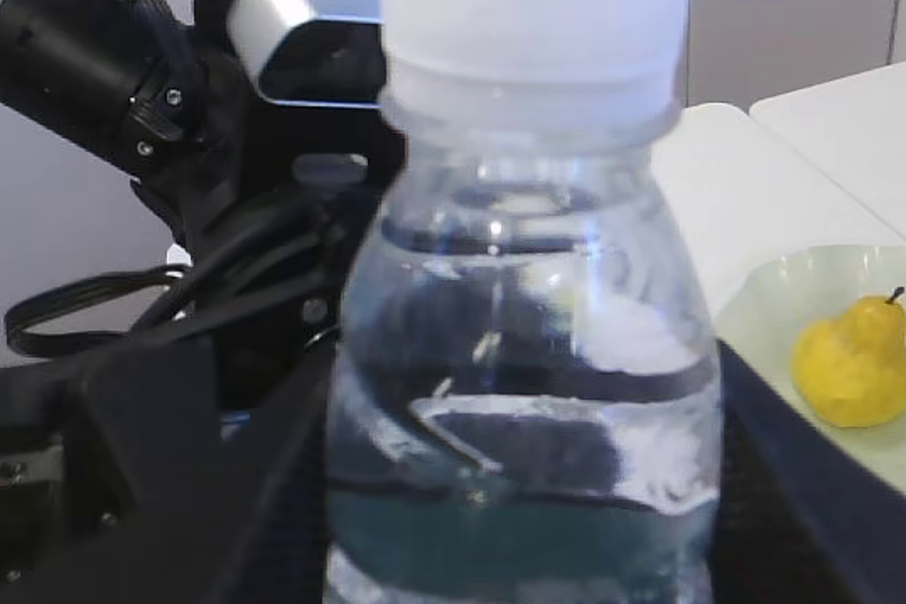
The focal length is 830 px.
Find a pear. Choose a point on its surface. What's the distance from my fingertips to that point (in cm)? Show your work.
Where the fingertips would meet: at (515, 361), depth: about 12.1 cm
Pear: at (854, 372), depth: about 53.4 cm
Ahead = object depth - fingertip depth = 53.4 - 12.1 = 41.3 cm
Right of the fingertips: about 21.4 cm
Down from the fingertips: about 9.3 cm
Total distance = sqrt(ahead^2 + right^2 + down^2) = sqrt(41.3^2 + 21.4^2 + 9.3^2) = 47.4 cm
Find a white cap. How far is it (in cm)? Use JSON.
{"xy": [544, 21], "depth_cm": 9.5}
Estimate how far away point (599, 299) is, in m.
0.10
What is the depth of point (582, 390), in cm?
10.0
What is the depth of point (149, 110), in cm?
29.1
